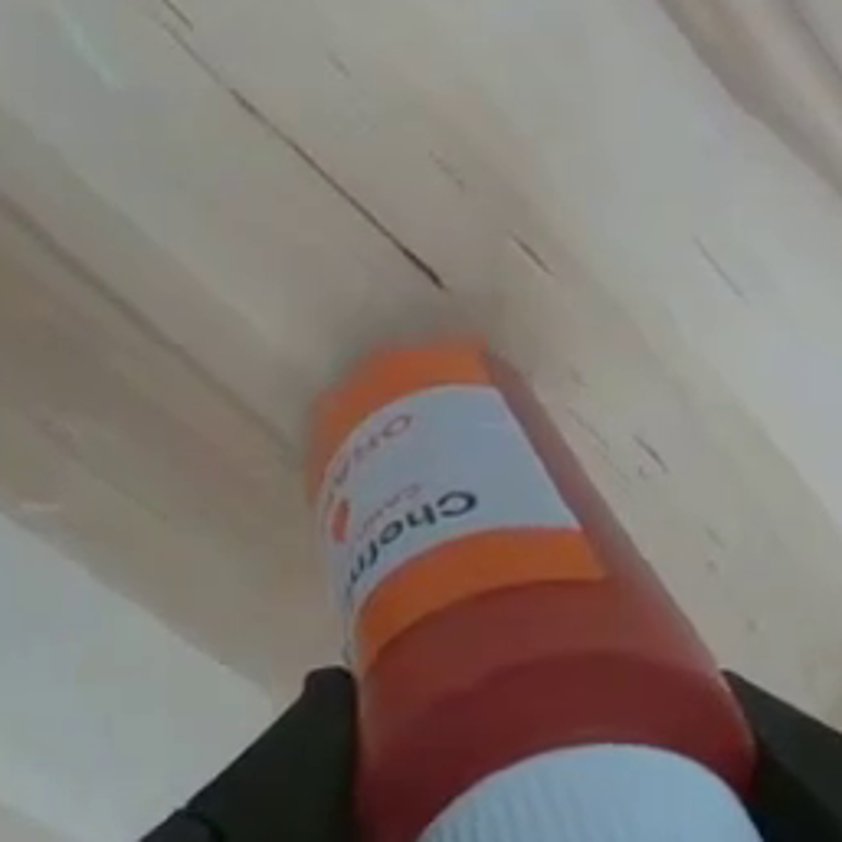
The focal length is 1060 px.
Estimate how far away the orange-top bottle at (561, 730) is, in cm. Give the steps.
Actual size ≈ 2.9 cm
Edges: (358, 790), (723, 684)
Size in the image = √((723 − 358)² + (790 − 684)²) = 380 px
Distance from the camera = focal length × actual size / size in the image = 1060 × 2.9 / 380 = 8.1 cm
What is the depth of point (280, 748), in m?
0.086
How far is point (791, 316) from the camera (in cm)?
16.2
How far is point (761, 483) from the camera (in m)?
0.176
